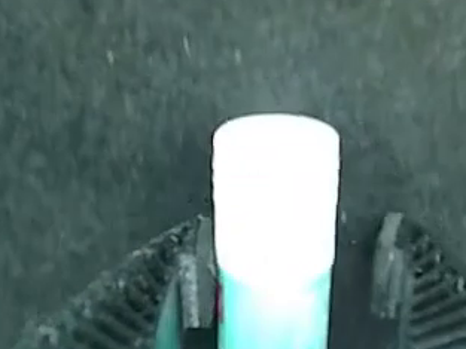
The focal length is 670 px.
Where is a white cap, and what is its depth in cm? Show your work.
Location: (277, 178)
Endpoints: (213, 201), (337, 201)
Span in the image = 337 - 213 = 124 px
Physical span ≈ 2.1 cm
Depth = focal length · physical span / span in the image = 670 · 2.1 / 124 = 11.3 cm
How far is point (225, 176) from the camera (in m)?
0.109
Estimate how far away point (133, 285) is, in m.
0.112
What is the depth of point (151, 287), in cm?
11.2
